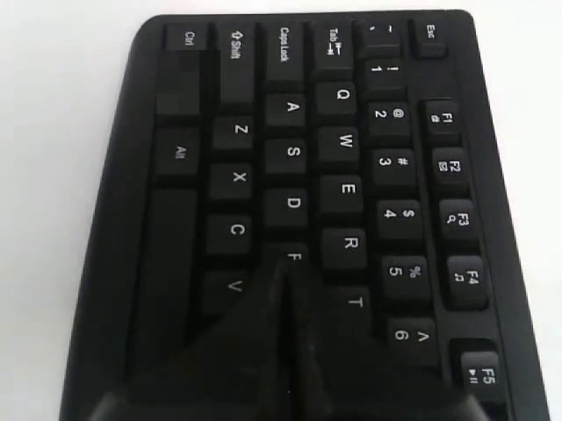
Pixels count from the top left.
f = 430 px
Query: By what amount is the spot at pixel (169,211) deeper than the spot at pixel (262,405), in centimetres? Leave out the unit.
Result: 9.6
